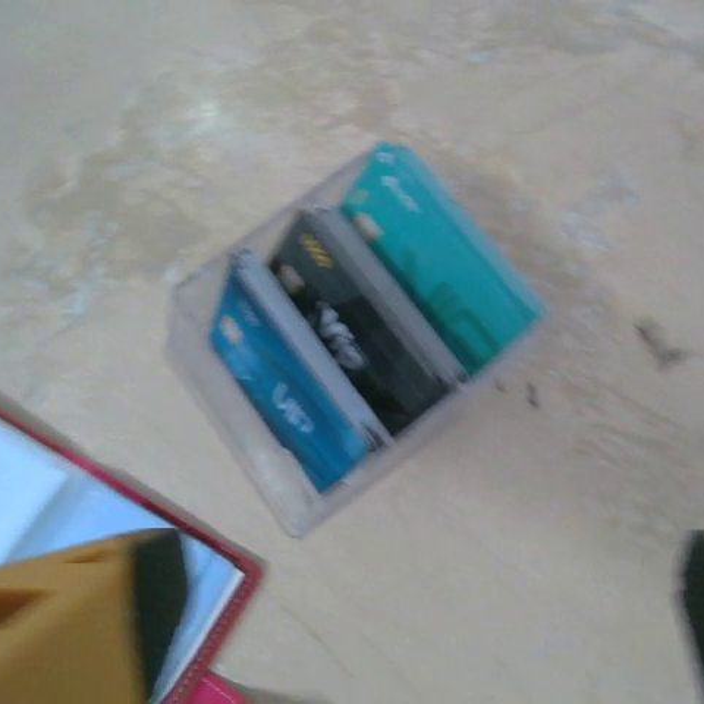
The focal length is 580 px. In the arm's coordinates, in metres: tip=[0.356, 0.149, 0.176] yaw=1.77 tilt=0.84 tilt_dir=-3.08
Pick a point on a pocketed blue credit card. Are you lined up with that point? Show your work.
Pocketed blue credit card: pixel (307, 402)
Going straight down, the gripper lands at: (378, 563)
Gap right in the picture ≈ -0.031 m
Gap up in the picture ≈ 0.057 m
Picture right, in the arm's axes = (cos(yaw), sin(yaw)) = (cos(1.77), sin(1.77)) = (-0.198, 0.980)
Picture up, in the arm's axes = (-sin(yaw), cos(yaw)) = (-0.980, -0.198)
Move = gap right · picture right + gap up · picture up = -0.031 · (-0.198, 0.980) + 0.057 · (-0.980, -0.198) = (-0.050, -0.042) m
Goal = tip + move = (0.356, 0.149) + (-0.050, -0.042) = (0.306, 0.107) m
Length of the move = √((-0.050)² + (-0.042)²) = 0.065 m
Lined up (within 0.02 m)? 0.065 ≥ 0.02, so no
